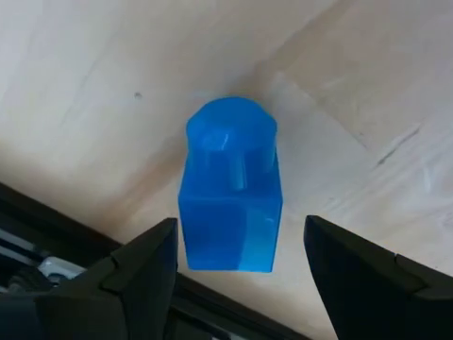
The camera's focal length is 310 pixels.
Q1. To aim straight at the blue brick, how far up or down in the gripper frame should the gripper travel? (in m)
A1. 0.014 m up

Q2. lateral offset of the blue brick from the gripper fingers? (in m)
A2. 0.004 m to the left

